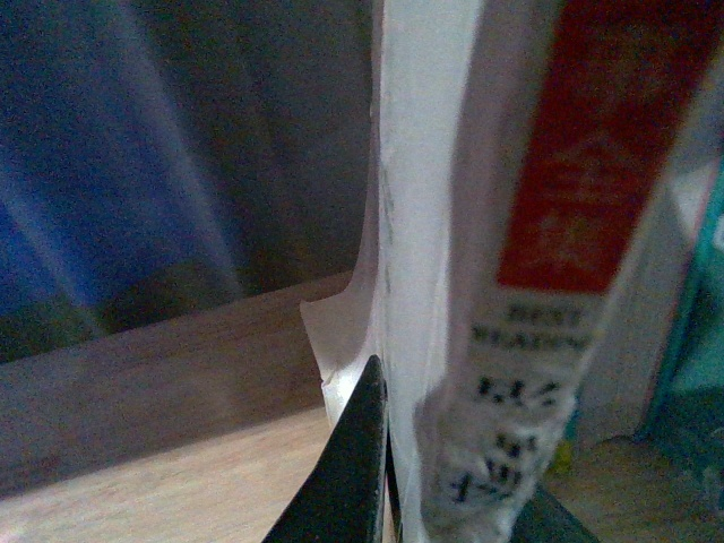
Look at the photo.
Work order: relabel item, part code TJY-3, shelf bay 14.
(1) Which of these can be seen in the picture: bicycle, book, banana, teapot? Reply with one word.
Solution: Book
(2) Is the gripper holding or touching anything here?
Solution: It seems to have the white book with the red label between its dark fingers.
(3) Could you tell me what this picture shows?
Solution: A blurry close-up shows a white book spine with a red label and dark lettering, standing above a light wooden surface with dark gripper tips at the bottom, a teal object at the right and a blue area behind.
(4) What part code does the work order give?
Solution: TJY-3
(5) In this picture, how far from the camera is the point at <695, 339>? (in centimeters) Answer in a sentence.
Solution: The estimated depth of the point at <695, 339> from the camera is 14.5 centimeters.
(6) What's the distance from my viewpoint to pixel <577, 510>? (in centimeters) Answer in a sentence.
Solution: Seen from the camera, pixel <577, 510> lies at a depth of 17.7 centimeters.
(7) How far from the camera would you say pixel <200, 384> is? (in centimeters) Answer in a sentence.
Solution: From the viewpoint of this photo, pixel <200, 384> is 28.6 centimeters away.
